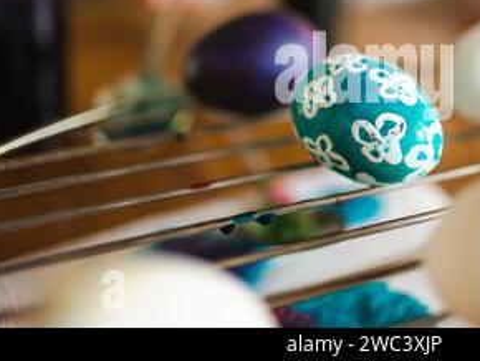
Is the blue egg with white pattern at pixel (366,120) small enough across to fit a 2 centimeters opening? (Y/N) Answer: N.
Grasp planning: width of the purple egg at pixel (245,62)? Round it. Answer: 5 centimeters.
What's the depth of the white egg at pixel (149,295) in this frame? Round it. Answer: 36 centimeters.
